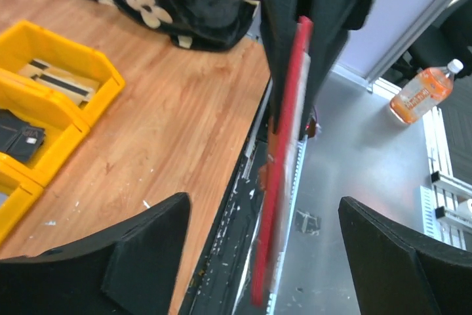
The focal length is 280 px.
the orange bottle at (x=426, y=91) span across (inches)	3.8
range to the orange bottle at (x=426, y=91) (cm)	74.8
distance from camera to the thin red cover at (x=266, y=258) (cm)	10.2
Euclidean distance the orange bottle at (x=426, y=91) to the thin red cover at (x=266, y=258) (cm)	80.9
